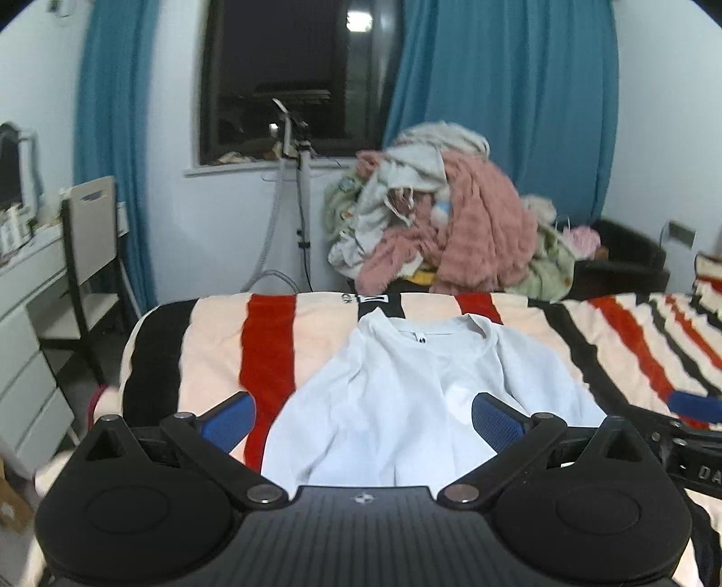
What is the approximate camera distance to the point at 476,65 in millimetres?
1330

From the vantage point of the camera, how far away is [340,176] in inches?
60.65

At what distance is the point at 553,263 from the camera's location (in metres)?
1.307

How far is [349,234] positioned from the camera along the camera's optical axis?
54.70 inches

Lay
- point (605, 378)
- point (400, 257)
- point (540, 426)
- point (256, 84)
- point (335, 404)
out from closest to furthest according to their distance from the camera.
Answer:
point (540, 426) → point (335, 404) → point (605, 378) → point (400, 257) → point (256, 84)

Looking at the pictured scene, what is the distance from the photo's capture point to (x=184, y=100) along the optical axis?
1343mm

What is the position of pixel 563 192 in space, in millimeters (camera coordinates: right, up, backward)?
(1229, 764, -1727)

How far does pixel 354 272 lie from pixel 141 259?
1331 mm

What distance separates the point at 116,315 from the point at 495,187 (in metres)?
1.730

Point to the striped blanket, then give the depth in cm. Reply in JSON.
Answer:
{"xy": [271, 357], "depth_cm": 49.3}

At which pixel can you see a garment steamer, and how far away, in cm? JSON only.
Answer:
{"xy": [302, 181], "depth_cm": 129.5}

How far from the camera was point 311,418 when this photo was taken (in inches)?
15.01

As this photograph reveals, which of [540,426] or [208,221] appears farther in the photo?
[208,221]

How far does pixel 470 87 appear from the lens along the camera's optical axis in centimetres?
139.5

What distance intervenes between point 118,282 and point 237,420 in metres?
1.640

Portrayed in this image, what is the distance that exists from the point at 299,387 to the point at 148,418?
20.3 cm

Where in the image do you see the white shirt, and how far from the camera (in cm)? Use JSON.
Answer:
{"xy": [423, 389], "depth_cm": 41.3}

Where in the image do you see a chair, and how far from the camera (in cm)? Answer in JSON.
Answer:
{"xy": [90, 253], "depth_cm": 96.0}

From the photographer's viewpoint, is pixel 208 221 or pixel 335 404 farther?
pixel 208 221

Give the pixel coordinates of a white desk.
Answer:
[27, 289]

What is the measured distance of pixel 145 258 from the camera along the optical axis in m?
1.656

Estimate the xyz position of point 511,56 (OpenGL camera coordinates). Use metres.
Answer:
(0.795, 1.416, -1.298)
